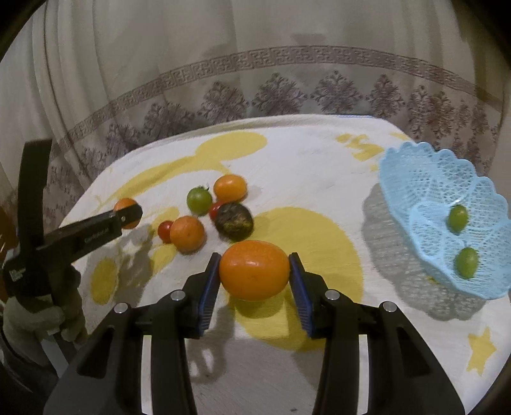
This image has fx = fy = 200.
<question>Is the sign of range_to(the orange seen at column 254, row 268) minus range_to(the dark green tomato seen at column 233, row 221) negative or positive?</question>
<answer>Negative</answer>
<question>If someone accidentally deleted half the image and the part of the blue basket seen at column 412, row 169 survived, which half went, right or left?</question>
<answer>Left</answer>
